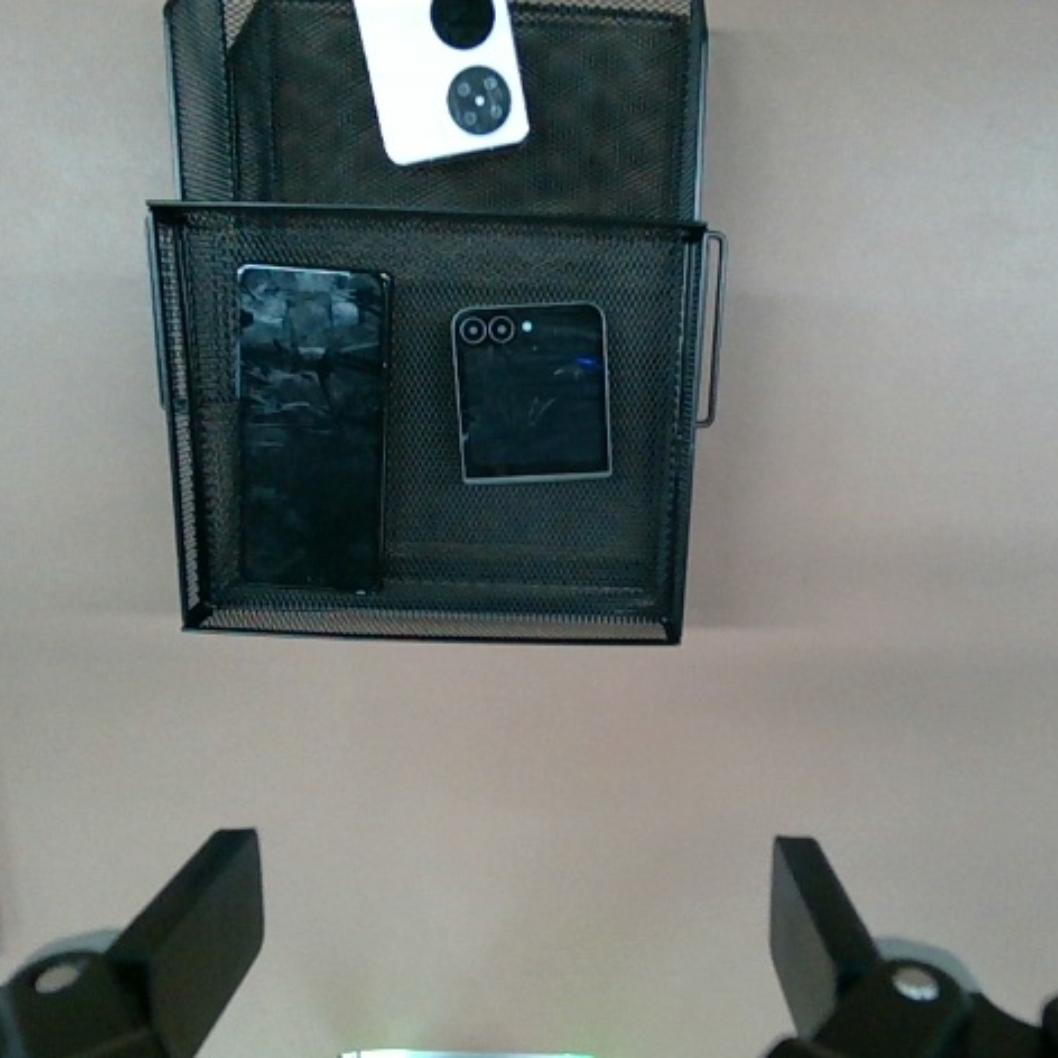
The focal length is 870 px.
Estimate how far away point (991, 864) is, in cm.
63.0
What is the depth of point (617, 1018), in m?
0.656
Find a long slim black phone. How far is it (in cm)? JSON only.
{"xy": [314, 330], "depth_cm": 40.6}
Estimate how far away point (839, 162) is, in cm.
51.9
